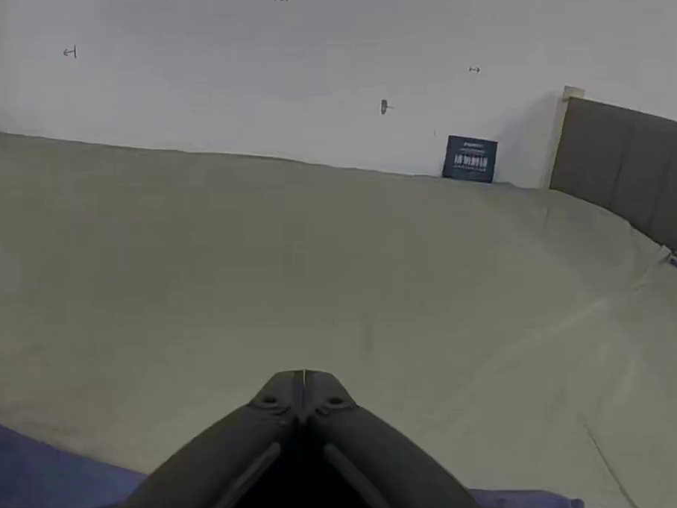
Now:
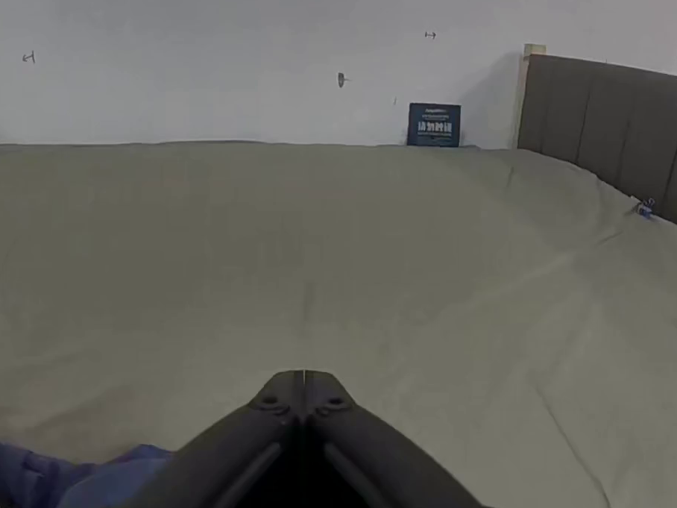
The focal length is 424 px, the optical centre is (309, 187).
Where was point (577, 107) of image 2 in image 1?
[613, 154]
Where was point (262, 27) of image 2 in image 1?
[311, 47]
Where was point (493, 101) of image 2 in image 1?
[530, 140]
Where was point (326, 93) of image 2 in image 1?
[368, 119]
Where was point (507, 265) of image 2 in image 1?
[551, 306]
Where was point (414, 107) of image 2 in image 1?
[453, 140]
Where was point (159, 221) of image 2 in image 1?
[208, 235]
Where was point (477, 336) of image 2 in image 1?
[529, 375]
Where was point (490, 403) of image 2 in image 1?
[544, 440]
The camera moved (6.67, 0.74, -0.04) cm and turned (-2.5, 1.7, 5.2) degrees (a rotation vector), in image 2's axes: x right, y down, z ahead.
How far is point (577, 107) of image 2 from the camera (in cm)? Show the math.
Match in image 1: (613, 154)
Lens distortion: too large to triangulate
Depth ≈ 95.4 cm
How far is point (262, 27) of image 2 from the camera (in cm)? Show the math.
Match in image 1: (311, 47)
Lens distortion: too large to triangulate
Depth ≈ 117.3 cm
